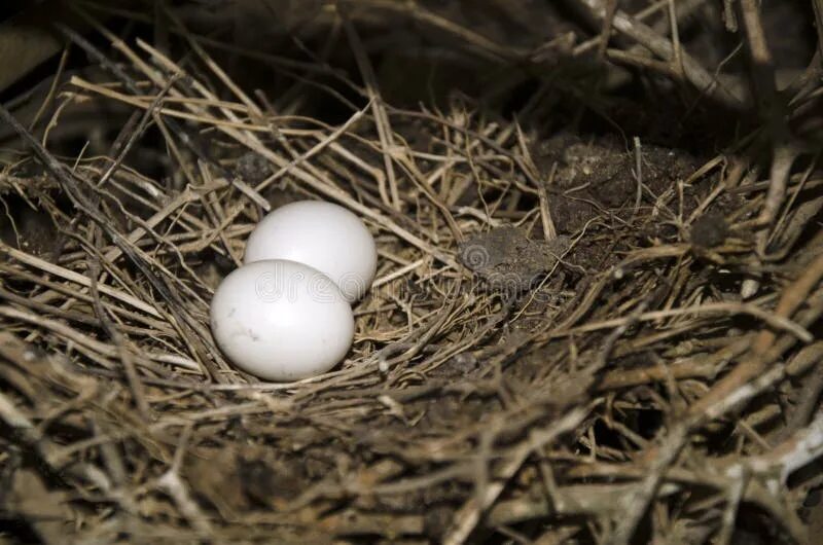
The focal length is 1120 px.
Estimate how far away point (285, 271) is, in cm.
21.4
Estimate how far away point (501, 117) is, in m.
0.255
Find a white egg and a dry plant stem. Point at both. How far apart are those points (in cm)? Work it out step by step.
White egg: at (281, 320), depth ≈ 20.9 cm
Dry plant stem: at (303, 174), depth ≈ 24.4 cm
Offset across the image ≈ 3.0 cm
Depth offset = 24.4 - 20.9 = 3.5 cm
Total distance = √(offset across the image² + depth offset²) = √(3.0² + 3.5²) = 4.6 cm
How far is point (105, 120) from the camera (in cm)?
25.0
